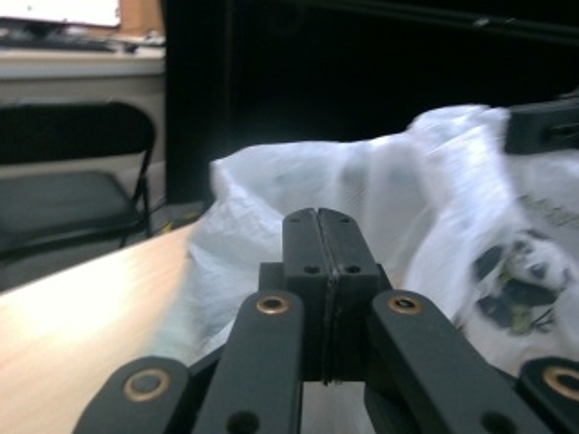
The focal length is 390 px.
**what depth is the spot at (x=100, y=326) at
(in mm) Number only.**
457

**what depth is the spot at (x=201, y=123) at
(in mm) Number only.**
1791

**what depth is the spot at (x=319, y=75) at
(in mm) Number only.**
1593

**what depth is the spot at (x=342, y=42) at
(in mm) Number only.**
1493

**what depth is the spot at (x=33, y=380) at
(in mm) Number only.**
383

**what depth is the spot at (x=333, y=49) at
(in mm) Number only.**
1526

